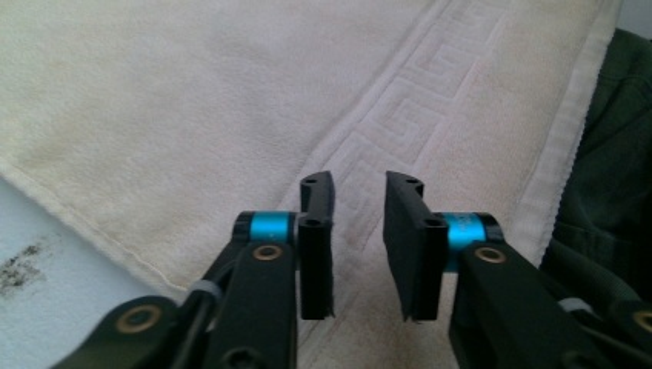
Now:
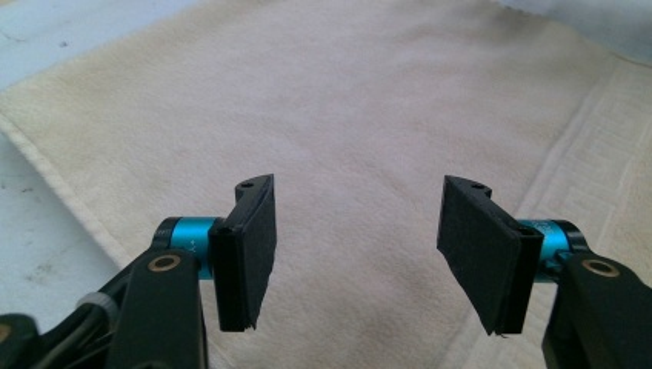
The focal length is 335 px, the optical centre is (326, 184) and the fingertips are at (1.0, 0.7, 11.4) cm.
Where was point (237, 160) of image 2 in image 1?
[111, 63]
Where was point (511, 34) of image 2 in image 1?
out of view
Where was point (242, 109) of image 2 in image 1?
[119, 19]
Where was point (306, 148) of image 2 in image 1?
[182, 44]
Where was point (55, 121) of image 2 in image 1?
out of view
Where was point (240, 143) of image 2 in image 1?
[116, 48]
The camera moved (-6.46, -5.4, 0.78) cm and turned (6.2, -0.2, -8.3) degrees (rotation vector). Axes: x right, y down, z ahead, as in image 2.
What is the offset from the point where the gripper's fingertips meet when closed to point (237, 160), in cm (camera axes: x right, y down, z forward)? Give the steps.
Match in image 1: (111, 63)
Lens distortion: small
With the camera's turn undone = (111, 63) rotated by (-6.2, 0.2, 8.3) degrees = (137, 75)
Shift in x = 137 - 237 = -100 px
Pixels from centre = 137 - 326 = -189 px
Depth = (focal length * move right - pixels from centre * move ahead) / shift = (335 * (-6.46) - (-189) * 0.78) / (-100) = (-2164.1 - (-147.42)) / (-100) = -2016.68 / (-100) = 20.2 cm
Right of the camera = (x - centre x) * depth / focal length = (237 - 326) * 20.2 / 335 = -5.4 cm
Down from the camera = (y - centre y) * depth / focal length = (160 - 184) * 20.2 / 335 = -1.4 cm
Offset = (right, down, depth) - fingertips = (-5.4, -1.4, 20.2) - (1.0, 0.7, 11.4) = (-6.4, -2.1, 8.8) cm
Between the fingers? no
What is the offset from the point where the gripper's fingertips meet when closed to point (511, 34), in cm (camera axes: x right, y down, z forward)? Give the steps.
Match in image 1: out of view, so can't triangulate
Depth ≈ 28.0 cm
Right of the camera ≈ 15.6 cm
Down from the camera ≈ -12.7 cm
Offset = (right, down, depth) - fingertips = (15.6, -12.7, 28.0) - (1.0, 0.7, 11.4) = (14.6, -13.4, 16.6) cm
Between the fingers? no
